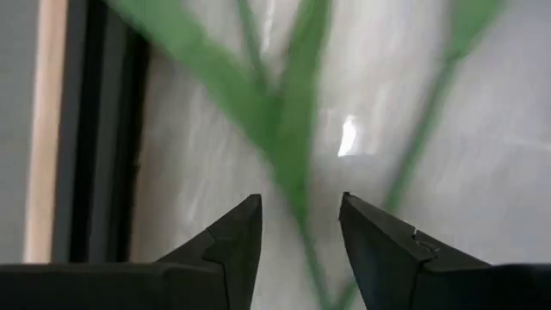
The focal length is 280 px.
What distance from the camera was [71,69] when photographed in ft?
0.303

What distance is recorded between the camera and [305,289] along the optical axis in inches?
4.59

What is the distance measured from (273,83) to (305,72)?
1.3 cm

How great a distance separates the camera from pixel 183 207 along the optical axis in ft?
0.369

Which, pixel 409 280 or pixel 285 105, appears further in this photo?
pixel 285 105

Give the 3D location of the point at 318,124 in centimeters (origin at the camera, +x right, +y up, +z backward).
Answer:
(1.6, 1.3, -11.1)

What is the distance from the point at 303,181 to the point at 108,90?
0.257 ft

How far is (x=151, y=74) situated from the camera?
10.8cm

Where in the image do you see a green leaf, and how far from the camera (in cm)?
[284, 129], 11.0 cm

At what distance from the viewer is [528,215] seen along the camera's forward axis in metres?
0.120

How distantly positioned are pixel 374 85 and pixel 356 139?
0.074 feet

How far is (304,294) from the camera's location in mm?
117

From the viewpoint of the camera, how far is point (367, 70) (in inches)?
4.32

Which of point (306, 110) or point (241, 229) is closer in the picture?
point (241, 229)

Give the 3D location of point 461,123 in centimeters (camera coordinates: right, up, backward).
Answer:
(7.6, 1.4, -11.4)

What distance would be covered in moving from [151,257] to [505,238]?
0.499ft

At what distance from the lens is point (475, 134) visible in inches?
4.52

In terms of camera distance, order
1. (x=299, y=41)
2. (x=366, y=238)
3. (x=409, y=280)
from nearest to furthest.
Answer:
(x=409, y=280) < (x=366, y=238) < (x=299, y=41)

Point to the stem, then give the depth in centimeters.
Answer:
[310,258], 11.5 centimeters
